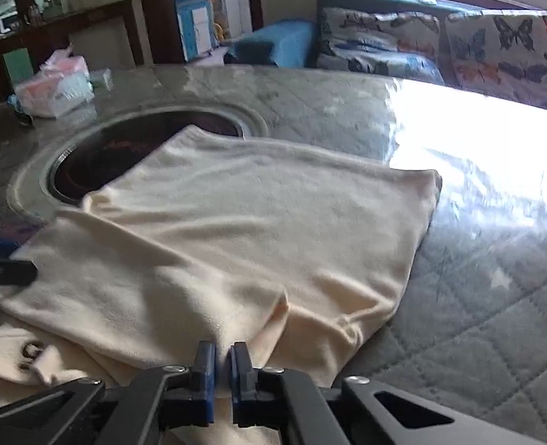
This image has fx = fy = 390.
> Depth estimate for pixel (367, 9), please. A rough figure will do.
179 cm
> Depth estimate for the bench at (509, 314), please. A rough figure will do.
22 cm
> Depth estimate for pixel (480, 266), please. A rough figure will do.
26 cm
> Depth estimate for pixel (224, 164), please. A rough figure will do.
38 cm
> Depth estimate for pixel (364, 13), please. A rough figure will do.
174 cm
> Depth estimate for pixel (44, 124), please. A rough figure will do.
56 cm
